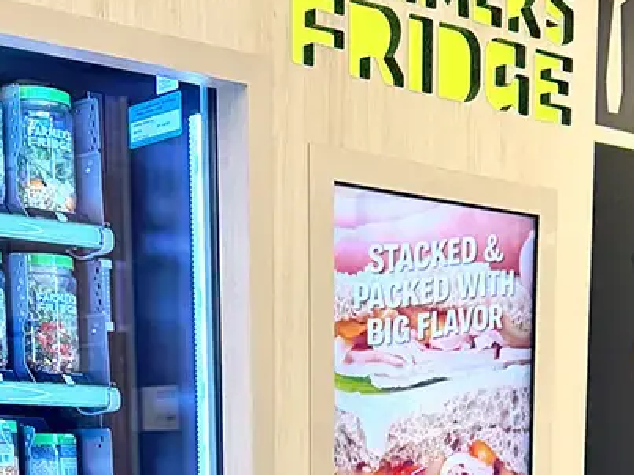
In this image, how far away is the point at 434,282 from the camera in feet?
7.21

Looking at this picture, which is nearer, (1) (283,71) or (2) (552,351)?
(1) (283,71)

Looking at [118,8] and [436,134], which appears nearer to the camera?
[118,8]

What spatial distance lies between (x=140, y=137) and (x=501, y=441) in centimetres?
99

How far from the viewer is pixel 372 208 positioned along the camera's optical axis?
208cm

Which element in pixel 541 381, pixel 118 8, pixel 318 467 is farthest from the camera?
pixel 541 381

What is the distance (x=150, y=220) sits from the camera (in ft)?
6.51

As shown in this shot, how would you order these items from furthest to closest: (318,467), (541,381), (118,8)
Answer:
(541,381)
(318,467)
(118,8)

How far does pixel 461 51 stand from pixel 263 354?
2.36ft

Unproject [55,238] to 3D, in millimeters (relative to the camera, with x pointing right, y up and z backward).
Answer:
(-395, 0, -1793)

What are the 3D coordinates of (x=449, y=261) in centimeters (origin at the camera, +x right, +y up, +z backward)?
(25, -5, -221)

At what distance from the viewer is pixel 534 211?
2358 mm

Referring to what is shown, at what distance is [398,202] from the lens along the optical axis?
212 centimetres

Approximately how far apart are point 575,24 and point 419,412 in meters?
0.88

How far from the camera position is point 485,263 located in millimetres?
2284

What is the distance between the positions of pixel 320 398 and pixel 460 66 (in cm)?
69

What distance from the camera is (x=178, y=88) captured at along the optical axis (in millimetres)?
1915

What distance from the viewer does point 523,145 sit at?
2332mm

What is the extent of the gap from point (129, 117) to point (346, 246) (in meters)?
0.43

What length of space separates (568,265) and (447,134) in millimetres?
462

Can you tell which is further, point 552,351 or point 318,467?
point 552,351

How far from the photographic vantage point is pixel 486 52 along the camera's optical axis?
2.25 m

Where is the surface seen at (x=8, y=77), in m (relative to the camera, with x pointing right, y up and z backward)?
(-0.50, 0.26, -1.91)
